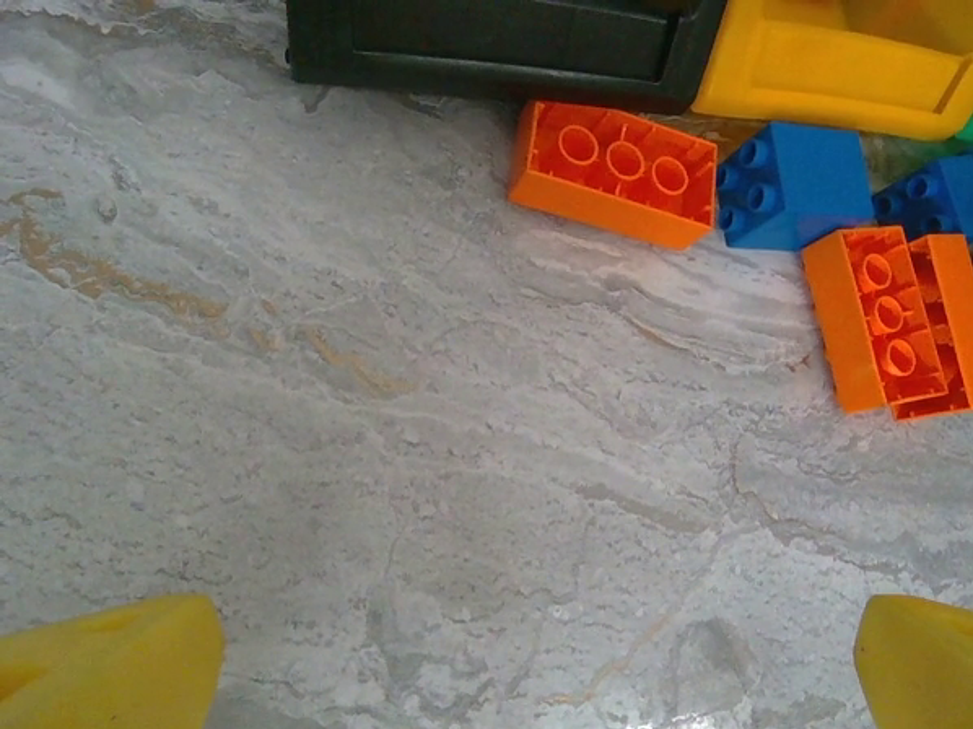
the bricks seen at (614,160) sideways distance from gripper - 2.4 cm to the right
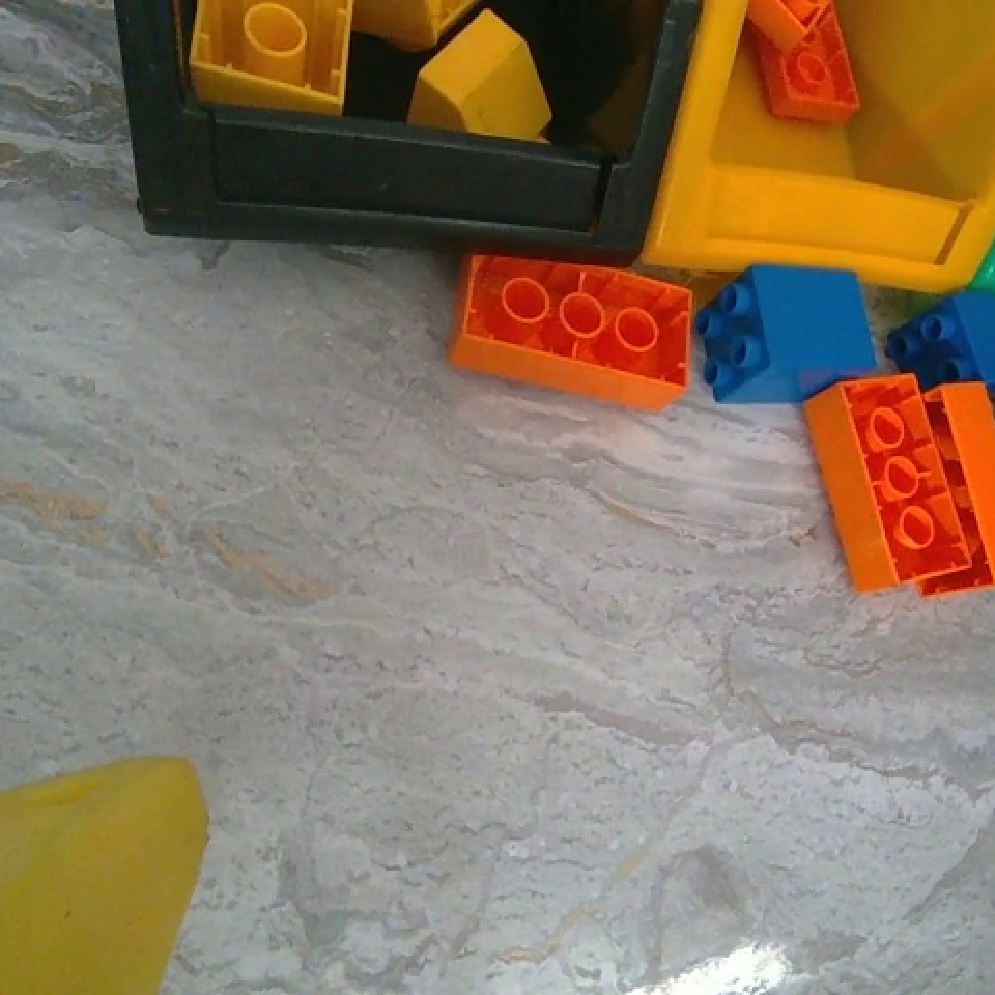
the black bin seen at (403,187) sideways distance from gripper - 4.8 cm to the left
